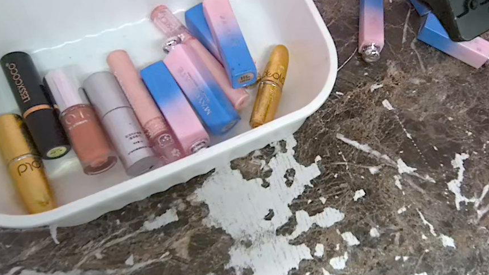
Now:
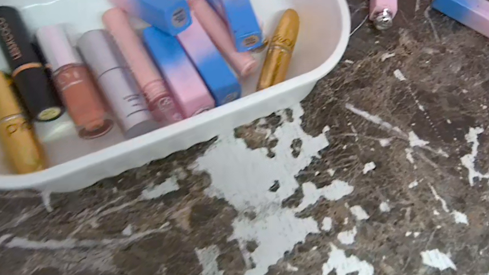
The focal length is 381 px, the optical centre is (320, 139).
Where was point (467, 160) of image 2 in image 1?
[453, 185]
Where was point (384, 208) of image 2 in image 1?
[374, 233]
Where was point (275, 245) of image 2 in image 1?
[270, 272]
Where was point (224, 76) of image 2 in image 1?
[220, 113]
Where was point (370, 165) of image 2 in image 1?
[360, 193]
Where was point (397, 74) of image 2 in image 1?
[386, 104]
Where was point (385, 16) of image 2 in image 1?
[373, 50]
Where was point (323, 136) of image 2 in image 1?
[315, 166]
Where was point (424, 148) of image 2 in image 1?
[412, 175]
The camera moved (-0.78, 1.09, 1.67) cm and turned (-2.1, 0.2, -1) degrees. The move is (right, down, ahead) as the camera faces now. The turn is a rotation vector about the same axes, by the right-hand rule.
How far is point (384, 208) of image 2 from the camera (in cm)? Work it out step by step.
In image 1: (374, 233)
Lens distortion: small, but non-square pixels can throw off triangulation
Estimated depth ≈ 28.9 cm
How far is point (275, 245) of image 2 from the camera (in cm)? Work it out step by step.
In image 1: (270, 272)
Lens distortion: small, but non-square pixels can throw off triangulation
Estimated depth ≈ 26.5 cm
